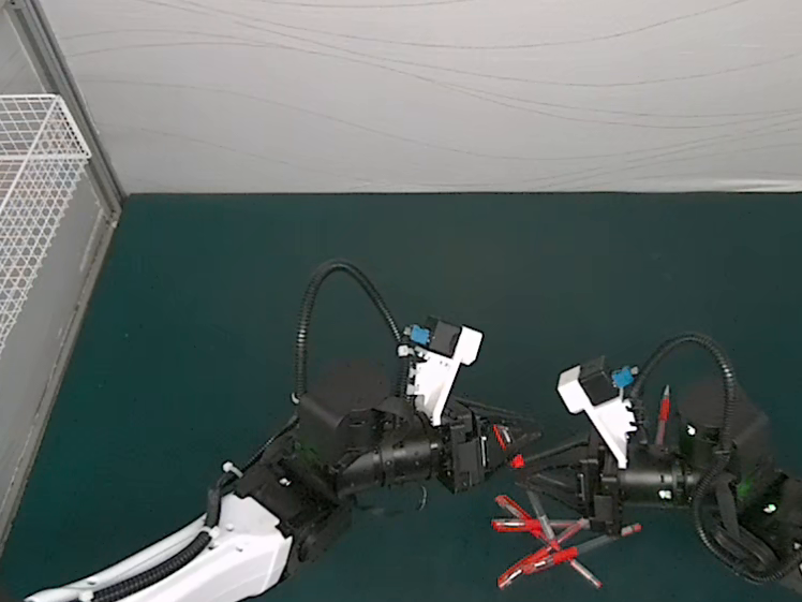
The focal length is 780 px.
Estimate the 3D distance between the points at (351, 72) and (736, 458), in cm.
73.3
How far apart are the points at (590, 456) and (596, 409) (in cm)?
4.8
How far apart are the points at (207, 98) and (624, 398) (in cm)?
76.2
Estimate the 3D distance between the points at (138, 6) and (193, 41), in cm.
7.6
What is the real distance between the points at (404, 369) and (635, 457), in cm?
22.2
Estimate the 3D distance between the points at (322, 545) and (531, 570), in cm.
31.6
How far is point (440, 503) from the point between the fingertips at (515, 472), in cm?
8.4
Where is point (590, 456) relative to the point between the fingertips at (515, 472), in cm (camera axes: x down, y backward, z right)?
-2.7, 4.8, 6.4
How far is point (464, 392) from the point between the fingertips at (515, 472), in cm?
11.3
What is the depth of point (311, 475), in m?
0.646
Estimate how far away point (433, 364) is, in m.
0.702
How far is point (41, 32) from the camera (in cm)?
101.4
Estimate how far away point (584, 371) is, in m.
0.697
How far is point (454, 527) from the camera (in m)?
0.905
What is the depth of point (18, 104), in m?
0.775
